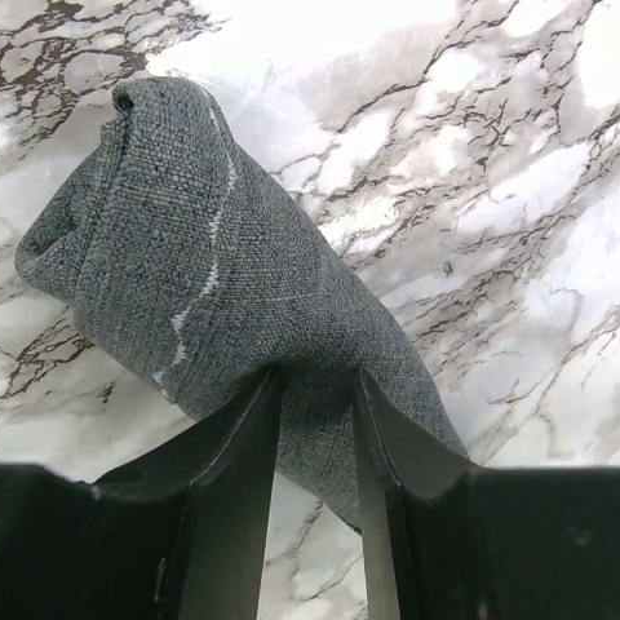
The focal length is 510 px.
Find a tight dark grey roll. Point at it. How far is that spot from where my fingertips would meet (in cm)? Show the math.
Where the fingertips would meet: pixel (315, 380), depth: about 14.9 cm
Tight dark grey roll: pixel (187, 264), depth: about 12.1 cm
Ahead = object depth - fingertip depth = 12.1 - 14.9 = -2.8 cm
Right of the fingertips: about -2.9 cm
Down from the fingertips: about -3.1 cm
Distance = sqrt(ahead^2 + right^2 + down^2) = sqrt((-2.8)^2 + (-2.9)^2 + (-3.1)^2) = 5.1 cm
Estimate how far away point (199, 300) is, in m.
0.125
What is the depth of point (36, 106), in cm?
12.6
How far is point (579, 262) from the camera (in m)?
0.240
